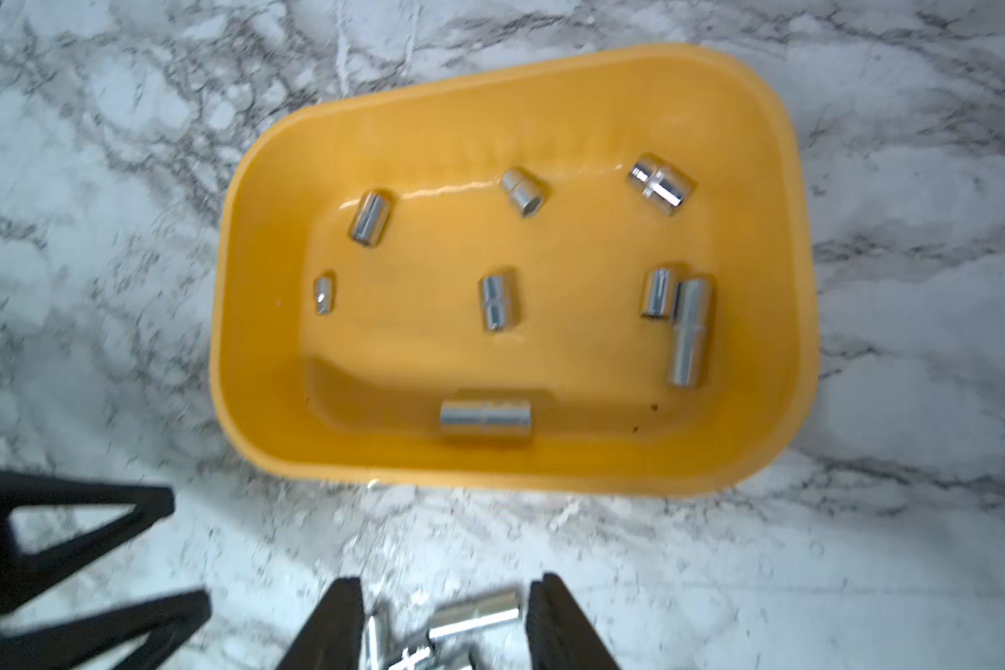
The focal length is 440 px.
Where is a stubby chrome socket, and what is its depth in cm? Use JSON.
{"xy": [665, 187], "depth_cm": 21.5}
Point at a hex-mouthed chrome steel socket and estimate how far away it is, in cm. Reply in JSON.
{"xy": [524, 192], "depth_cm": 23.6}
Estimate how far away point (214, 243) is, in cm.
30.2
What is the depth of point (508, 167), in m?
0.243
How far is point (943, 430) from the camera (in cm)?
18.9
